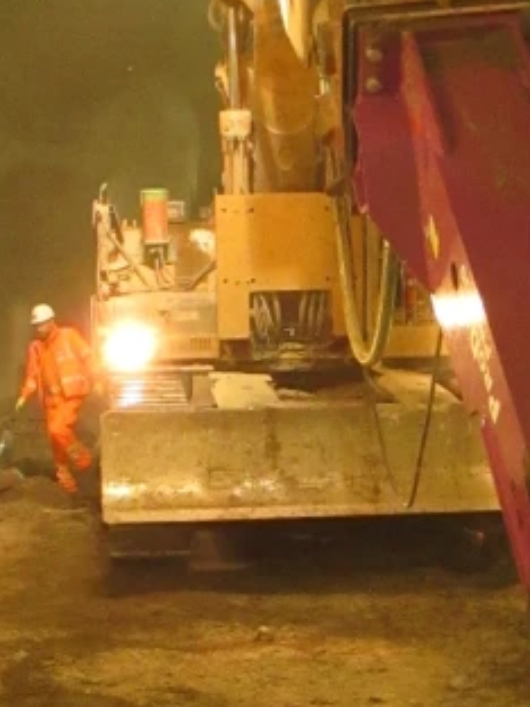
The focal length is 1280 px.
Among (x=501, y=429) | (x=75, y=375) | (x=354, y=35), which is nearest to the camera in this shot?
(x=501, y=429)

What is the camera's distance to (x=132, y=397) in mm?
6289

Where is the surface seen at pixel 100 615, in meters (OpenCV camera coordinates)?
(-0.71, 1.13, 5.62)

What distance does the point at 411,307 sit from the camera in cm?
649

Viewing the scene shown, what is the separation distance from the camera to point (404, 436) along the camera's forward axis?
18.9 ft

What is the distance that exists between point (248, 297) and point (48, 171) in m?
11.5

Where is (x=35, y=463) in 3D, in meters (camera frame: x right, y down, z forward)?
(-2.12, 1.01, 11.88)

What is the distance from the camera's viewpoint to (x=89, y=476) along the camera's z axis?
10.6m

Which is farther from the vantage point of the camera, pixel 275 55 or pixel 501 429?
pixel 275 55

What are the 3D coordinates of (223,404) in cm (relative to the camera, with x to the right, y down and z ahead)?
(-19, 23, 594)

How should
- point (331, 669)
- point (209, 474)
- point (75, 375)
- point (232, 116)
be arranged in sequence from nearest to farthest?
point (331, 669) → point (209, 474) → point (232, 116) → point (75, 375)

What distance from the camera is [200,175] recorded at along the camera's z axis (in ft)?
60.2

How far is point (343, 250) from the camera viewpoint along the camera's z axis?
508 cm

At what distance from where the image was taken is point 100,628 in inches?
212

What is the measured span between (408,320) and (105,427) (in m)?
1.72

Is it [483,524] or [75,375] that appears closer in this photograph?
[483,524]

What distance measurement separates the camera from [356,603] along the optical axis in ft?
18.6

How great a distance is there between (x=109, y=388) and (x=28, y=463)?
545 cm

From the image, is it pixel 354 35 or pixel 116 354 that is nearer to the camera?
pixel 354 35

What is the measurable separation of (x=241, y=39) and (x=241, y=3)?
1.04ft

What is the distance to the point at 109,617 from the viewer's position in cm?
556

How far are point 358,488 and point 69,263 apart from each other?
1239 cm

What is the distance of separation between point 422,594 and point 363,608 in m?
0.33
